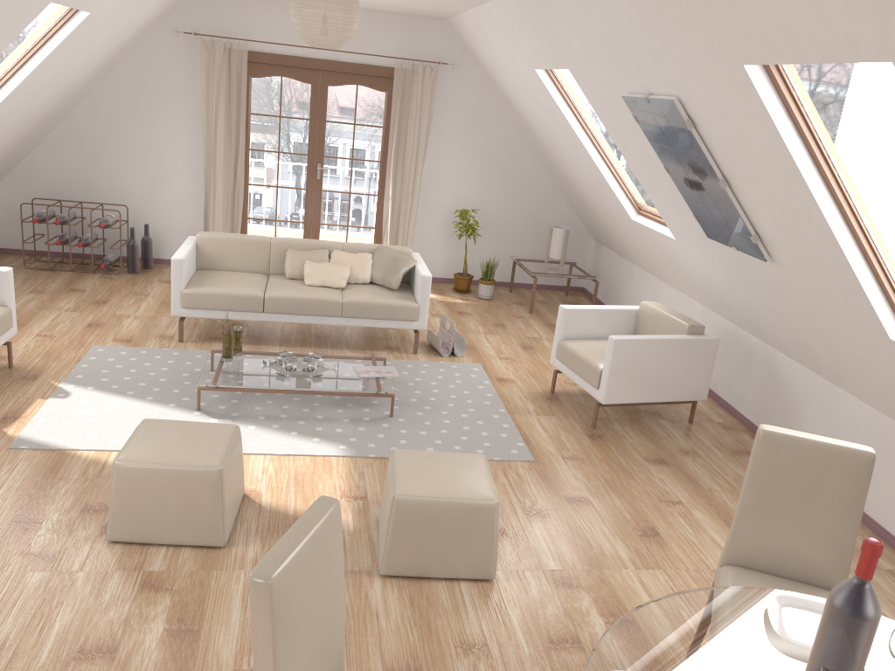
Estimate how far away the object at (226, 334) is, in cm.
488.2
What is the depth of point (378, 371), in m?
5.021
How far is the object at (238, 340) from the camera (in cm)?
502.5
